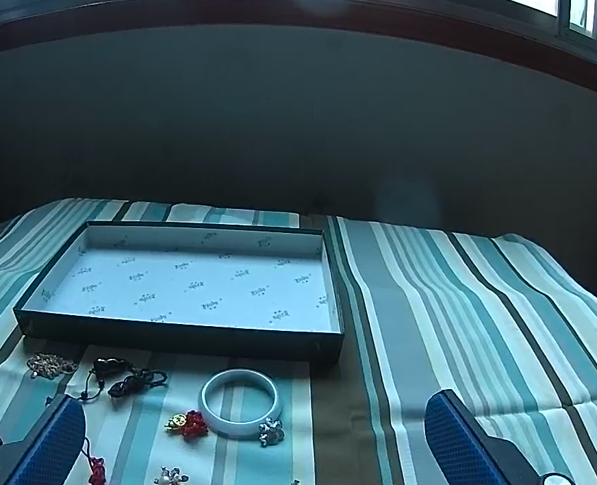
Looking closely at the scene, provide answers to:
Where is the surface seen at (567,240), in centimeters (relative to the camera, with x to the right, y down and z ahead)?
(75.5, -2.3, 100.2)

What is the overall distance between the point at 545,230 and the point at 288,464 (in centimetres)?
99.8

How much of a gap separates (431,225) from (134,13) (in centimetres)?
83.1

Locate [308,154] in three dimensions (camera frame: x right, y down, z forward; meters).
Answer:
(0.024, -0.193, 0.907)

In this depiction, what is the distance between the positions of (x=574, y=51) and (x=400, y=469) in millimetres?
1040

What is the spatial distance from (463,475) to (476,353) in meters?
0.364

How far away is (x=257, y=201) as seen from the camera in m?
0.953

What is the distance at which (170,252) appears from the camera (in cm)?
53.7

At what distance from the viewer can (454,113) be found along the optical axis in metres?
0.863

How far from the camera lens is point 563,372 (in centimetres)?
38.4

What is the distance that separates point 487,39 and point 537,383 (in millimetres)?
743

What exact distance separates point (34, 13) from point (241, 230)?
0.772m

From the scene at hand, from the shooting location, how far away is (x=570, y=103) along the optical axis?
0.836m

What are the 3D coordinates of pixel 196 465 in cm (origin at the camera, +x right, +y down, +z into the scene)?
(-7.2, 16.3, 26.9)

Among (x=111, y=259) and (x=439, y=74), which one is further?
(x=439, y=74)

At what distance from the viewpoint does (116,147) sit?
2.903 ft

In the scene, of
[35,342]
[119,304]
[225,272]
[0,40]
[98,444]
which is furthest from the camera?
[0,40]

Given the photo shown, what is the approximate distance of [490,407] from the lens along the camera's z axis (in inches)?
13.38

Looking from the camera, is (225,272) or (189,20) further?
(189,20)

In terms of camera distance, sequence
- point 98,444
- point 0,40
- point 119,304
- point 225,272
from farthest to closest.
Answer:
point 0,40
point 225,272
point 119,304
point 98,444

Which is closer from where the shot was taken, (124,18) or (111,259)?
(111,259)

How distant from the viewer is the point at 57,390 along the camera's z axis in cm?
30.8

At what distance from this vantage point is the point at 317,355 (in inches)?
14.87
